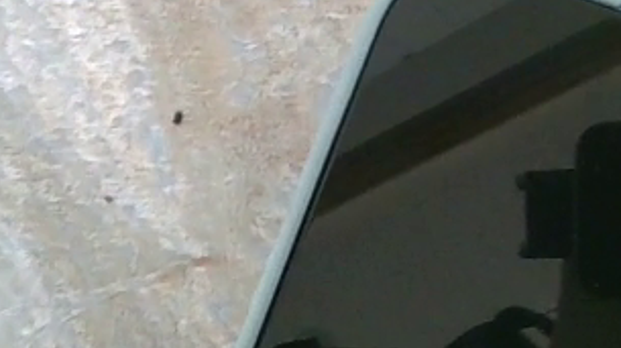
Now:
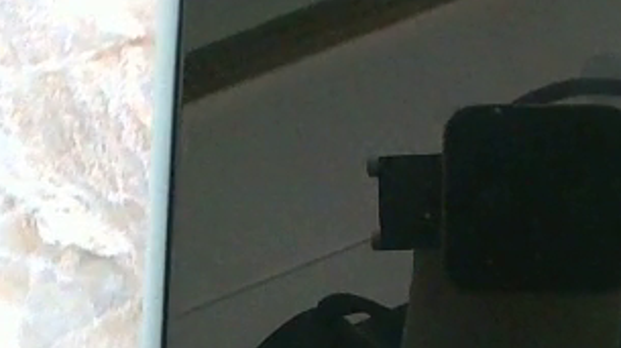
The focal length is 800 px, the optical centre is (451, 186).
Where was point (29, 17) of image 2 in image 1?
[93, 238]
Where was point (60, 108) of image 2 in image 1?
[131, 329]
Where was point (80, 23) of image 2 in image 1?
[143, 244]
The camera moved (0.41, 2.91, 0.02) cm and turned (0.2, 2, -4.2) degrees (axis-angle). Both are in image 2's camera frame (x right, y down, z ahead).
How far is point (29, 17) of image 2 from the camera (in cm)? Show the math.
In image 1: (93, 238)
Lens distortion: small
Corrected for the turn = (93, 238) rotated by (-0.2, -2, 4.2) degrees = (56, 214)
Shift in y = 214 - 17 = 197 px
Pixels from centre = 214 - 186 = 28 px
Depth = (focal length * move down - pixels from centre * move ahead) / shift = (800 * 2.91 - 28 * 0.02) / 197 = (2328 - 0.56) / 197 = 2327.44 / 197 = 11.8 cm
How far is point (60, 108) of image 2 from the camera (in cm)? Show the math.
In image 1: (131, 329)
Lens distortion: small
Corrected for the turn = (131, 329) rotated by (-0.2, -2, 4.2) degrees = (88, 309)
Shift in y = 309 - 108 = 201 px
Pixels from centre = 309 - 186 = 123 px
Depth = (focal length * move down - pixels from centre * move ahead) / shift = (800 * 2.91 - 123 * 0.02) / 201 = (2328 - 2.46) / 201 = 2325.54 / 201 = 11.6 cm
